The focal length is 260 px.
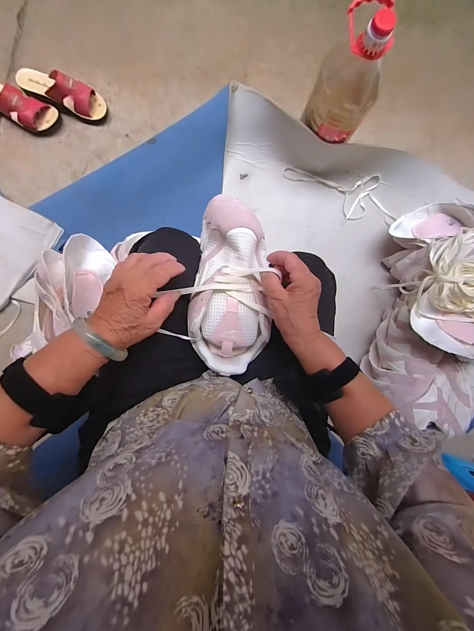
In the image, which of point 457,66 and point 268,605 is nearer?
point 268,605

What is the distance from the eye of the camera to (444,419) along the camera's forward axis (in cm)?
68.3

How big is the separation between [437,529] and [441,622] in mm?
66

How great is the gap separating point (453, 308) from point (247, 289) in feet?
1.796

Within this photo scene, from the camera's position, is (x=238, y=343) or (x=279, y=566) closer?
(x=279, y=566)

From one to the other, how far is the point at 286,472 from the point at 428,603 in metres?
0.112

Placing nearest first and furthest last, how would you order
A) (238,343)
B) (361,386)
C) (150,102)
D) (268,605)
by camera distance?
(268,605) < (361,386) < (238,343) < (150,102)

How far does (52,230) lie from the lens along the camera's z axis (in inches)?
28.27

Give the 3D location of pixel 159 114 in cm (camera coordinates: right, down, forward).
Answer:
(-22.8, -59.6, 76.8)

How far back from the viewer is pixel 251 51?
2.654 ft

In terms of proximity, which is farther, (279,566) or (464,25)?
(464,25)

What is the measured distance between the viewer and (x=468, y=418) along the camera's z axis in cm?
67.2

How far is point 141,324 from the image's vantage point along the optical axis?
0.280 metres

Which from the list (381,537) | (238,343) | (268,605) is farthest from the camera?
(238,343)

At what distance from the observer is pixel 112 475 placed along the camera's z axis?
0.202 m

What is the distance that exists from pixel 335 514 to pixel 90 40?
47.62 inches

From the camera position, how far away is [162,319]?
29.7 cm

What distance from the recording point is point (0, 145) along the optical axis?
28.90 inches

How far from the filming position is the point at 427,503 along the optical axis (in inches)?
9.16

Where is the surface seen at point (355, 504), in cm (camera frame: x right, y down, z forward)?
(10.4, 16.6, 22.8)

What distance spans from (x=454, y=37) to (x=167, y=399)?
132.8cm

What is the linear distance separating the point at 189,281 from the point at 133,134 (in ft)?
2.137

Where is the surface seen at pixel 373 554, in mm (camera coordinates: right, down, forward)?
(103, 181, 196)
